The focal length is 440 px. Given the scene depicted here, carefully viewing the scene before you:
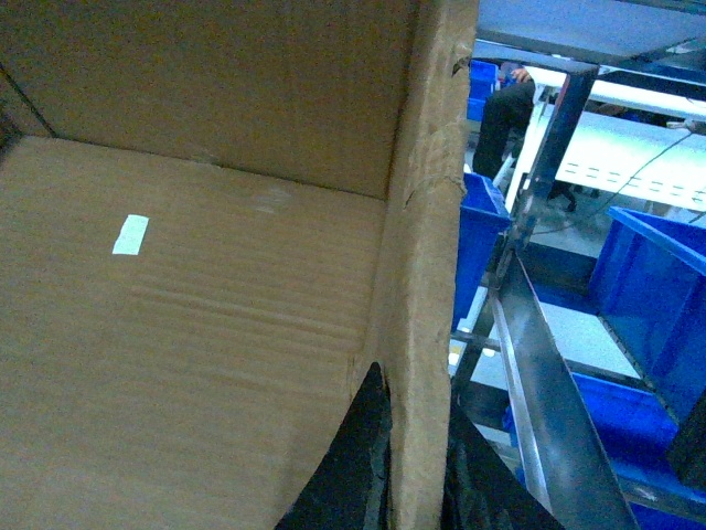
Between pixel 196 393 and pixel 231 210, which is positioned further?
pixel 231 210

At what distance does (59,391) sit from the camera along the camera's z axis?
23.6 cm

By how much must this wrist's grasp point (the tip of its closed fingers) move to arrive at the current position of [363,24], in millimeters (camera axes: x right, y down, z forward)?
(-8, -134, 97)

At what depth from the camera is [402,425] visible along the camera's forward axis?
73 mm

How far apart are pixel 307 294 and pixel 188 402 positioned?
9.0 centimetres

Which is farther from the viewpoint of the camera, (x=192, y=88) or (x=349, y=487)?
(x=192, y=88)

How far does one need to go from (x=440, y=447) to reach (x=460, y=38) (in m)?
0.10

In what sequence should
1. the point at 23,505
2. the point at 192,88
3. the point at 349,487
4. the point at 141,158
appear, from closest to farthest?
the point at 349,487 < the point at 23,505 < the point at 192,88 < the point at 141,158

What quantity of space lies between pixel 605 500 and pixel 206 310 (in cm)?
32.7

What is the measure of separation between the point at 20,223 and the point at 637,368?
794mm

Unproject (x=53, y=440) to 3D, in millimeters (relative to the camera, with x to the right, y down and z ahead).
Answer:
(-156, 85, 223)

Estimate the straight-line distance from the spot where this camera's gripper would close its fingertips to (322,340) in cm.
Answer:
16.3

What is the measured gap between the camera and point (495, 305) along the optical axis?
0.85 meters

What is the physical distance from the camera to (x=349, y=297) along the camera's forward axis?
274 mm

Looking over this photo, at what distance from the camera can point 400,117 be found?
0.701ft

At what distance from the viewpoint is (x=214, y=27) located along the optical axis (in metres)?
0.21

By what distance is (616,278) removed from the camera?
2.515 ft

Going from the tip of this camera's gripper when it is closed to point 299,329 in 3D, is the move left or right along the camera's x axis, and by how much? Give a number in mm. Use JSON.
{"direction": "left", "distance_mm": 45}

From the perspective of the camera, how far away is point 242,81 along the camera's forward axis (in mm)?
241

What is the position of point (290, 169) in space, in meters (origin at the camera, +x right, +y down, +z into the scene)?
(-0.048, -0.071, 0.304)

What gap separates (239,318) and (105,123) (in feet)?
0.55

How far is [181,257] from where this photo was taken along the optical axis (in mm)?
282

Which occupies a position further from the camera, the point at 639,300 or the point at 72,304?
the point at 639,300

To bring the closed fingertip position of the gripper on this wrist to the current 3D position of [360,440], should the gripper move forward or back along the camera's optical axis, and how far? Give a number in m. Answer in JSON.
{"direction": "back", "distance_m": 0.030}

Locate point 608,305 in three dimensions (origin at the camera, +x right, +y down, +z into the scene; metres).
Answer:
(0.447, 0.059, 0.798)

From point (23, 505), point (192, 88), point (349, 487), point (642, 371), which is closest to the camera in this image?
point (349, 487)
